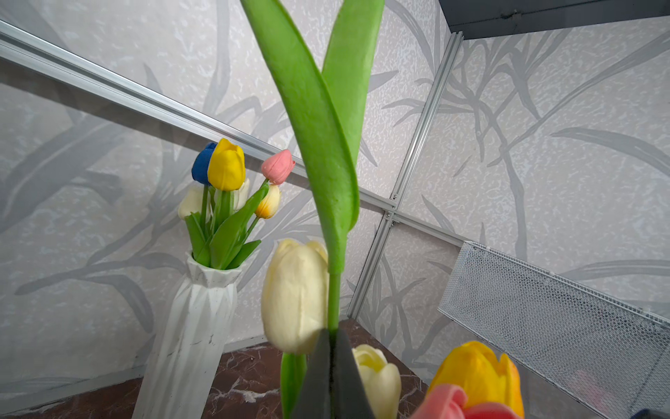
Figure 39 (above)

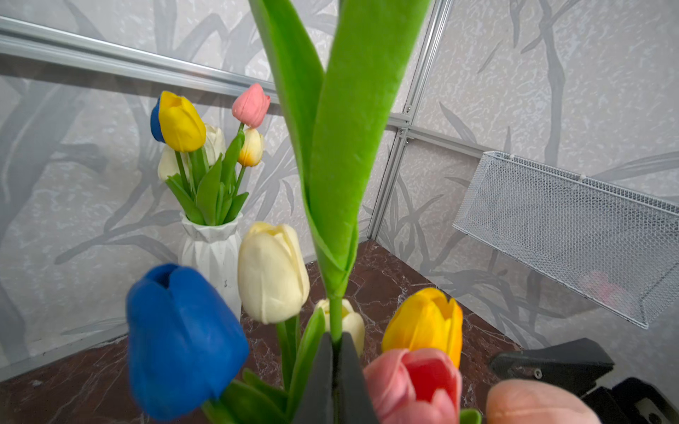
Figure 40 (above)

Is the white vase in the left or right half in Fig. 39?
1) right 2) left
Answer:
2
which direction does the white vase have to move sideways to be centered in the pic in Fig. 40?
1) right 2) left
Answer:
1
